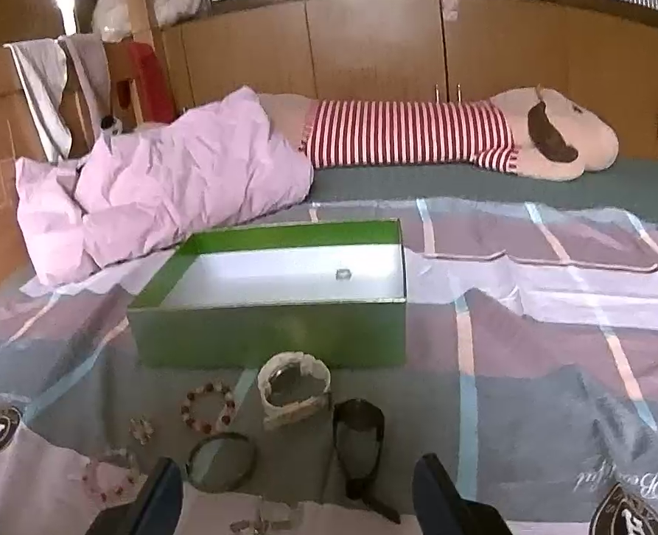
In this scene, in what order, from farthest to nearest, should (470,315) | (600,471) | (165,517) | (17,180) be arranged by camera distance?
(17,180)
(470,315)
(600,471)
(165,517)

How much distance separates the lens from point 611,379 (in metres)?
0.364

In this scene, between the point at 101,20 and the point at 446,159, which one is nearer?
the point at 446,159

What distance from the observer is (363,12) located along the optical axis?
1.165 meters

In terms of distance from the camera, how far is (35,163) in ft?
2.343

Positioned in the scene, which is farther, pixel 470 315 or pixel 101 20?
pixel 101 20

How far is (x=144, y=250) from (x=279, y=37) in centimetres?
84.6

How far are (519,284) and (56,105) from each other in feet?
3.042

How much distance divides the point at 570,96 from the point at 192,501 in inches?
55.49

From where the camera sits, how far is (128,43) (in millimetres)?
1097

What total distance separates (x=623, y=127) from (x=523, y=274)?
1042mm

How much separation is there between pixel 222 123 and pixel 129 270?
35.8cm

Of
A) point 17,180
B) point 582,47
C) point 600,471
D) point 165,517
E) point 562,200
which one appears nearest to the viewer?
point 165,517

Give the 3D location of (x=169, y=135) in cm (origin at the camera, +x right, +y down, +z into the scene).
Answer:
(-30.8, -27.0, 83.6)

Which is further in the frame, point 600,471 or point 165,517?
point 600,471

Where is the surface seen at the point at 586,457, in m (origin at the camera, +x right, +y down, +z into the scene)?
(0.204, 0.136, 0.288)

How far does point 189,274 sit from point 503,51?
1.118 metres

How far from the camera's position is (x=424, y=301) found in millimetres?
515

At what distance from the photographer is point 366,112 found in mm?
1109

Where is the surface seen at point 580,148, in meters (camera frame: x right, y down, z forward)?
(0.593, -0.306, 0.940)

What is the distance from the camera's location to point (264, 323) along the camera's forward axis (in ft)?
1.325

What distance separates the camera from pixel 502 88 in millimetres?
1206

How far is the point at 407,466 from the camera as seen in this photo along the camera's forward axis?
30.9 cm
